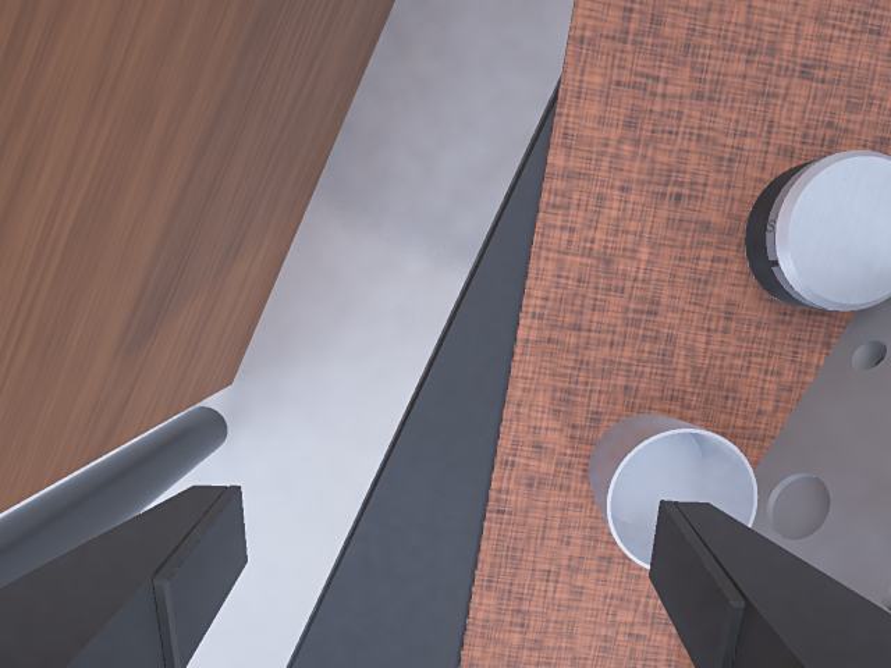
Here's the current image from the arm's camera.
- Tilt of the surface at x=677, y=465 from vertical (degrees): 90
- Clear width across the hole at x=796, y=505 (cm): 3.8
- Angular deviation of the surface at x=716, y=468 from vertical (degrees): 7
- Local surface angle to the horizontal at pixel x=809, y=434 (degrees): 90
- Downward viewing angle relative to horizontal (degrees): 83
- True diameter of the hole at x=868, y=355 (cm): 1.9
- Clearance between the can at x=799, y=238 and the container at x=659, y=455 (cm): 8.8
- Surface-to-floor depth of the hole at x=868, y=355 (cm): 1.5
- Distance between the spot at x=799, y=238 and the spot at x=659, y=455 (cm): 14.3
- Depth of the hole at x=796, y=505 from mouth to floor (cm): 0.4
